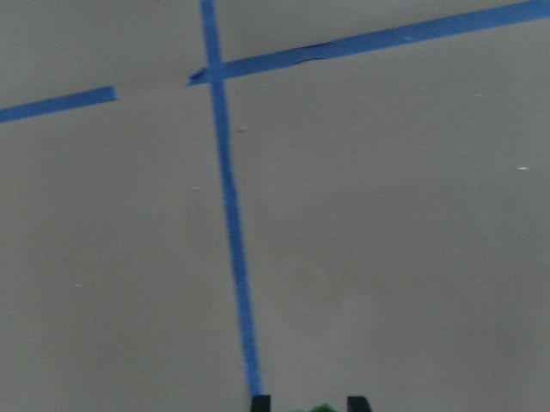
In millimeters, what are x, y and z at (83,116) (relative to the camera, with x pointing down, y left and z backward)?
(-62, 134, -276)

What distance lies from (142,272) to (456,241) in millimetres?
200

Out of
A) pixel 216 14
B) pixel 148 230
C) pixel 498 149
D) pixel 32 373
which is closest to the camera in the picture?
pixel 498 149

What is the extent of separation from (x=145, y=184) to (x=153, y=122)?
0.041 meters

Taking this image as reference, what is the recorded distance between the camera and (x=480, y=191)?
21.6 cm

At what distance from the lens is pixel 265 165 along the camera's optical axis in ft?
0.805

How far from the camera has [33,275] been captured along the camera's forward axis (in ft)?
0.966

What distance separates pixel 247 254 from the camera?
251 millimetres

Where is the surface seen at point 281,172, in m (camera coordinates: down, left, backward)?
(-0.019, -0.003, -0.243)

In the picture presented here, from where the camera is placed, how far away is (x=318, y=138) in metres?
0.236

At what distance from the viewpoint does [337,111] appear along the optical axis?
0.764 feet

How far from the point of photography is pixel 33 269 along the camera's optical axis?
29.4cm

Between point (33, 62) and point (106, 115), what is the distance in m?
0.071

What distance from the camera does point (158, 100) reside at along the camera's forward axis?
261 millimetres

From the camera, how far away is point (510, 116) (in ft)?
0.691

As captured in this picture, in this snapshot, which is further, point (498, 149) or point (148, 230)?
point (148, 230)

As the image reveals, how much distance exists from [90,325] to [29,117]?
15.7 cm

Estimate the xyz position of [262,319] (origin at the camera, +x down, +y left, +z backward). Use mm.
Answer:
(73, 9, -250)

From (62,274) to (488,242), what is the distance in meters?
0.282

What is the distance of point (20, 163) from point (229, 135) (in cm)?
16.5

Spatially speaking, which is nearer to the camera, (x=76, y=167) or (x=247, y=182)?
(x=247, y=182)

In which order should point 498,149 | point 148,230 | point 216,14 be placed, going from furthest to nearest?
point 148,230 > point 216,14 > point 498,149
